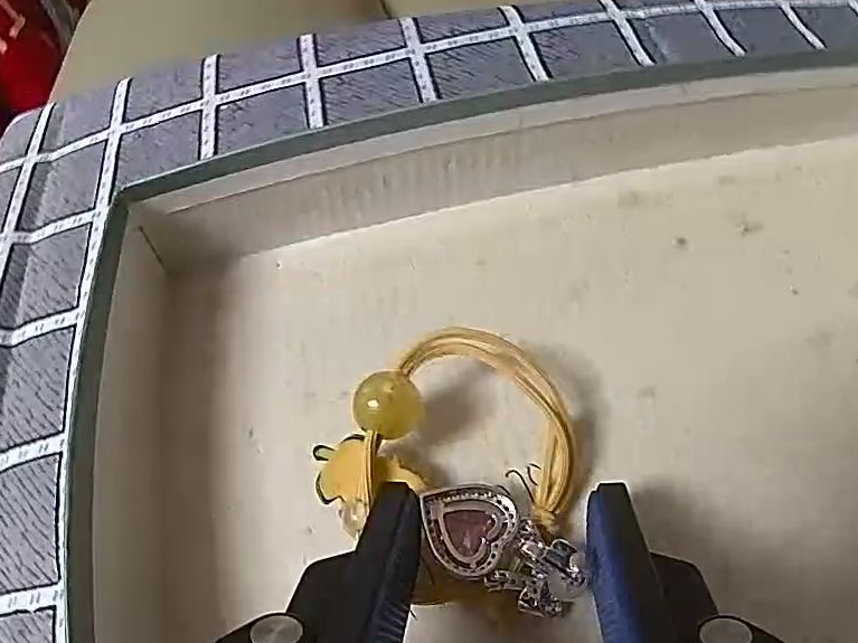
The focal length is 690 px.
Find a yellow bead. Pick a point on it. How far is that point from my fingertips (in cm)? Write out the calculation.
Where the fingertips would meet: pixel (503, 506), depth ≈ 13.1 cm
Yellow bead: pixel (387, 403), depth ≈ 13.7 cm
Forward = object depth − fingertip depth = 13.7 − 13.1 = 0.6 cm
Right of the fingertips ≈ -2.3 cm
Down from the fingertips ≈ -1.9 cm
Total distance = √(forward² + right² + down²) = √(0.6² + (-2.3)² + (-1.9)²) = 3.0 cm
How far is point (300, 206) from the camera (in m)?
0.171
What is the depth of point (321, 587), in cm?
8.5
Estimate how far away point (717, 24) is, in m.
0.248
